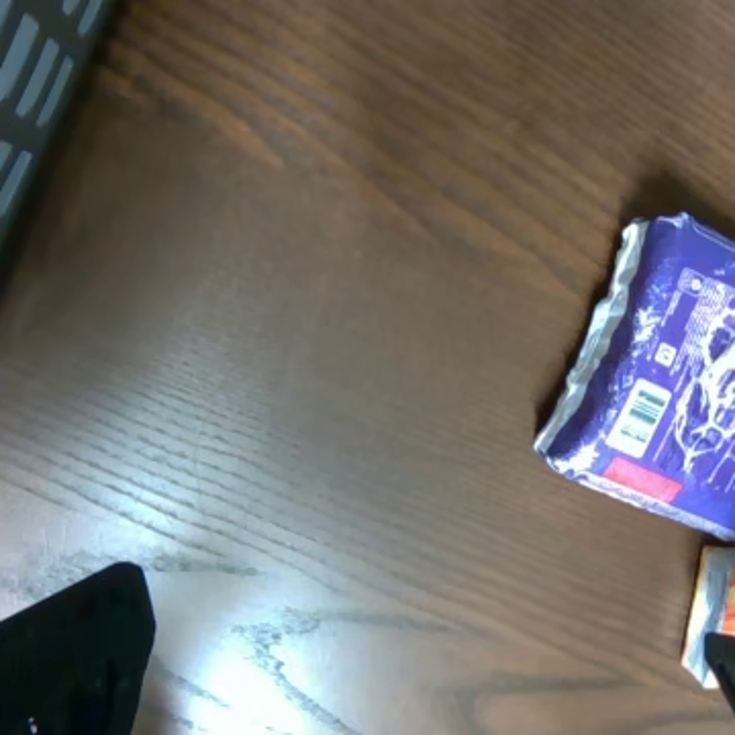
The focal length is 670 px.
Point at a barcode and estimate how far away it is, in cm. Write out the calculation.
Position in the image: (648, 401)
Opposite edges: (623, 450), (656, 385)
Size in the image = √((656 − 623)² + (450 − 385)²) = 73 px
Real size ≈ 3.3 cm
Depth = focal length × real size / size in the image = 670 × 3.3 / 73 = 30.3 cm
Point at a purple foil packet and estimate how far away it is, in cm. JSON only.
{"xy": [719, 356], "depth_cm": 30.0}
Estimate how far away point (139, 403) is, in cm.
29.9
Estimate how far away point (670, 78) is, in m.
0.34
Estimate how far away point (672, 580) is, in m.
0.38
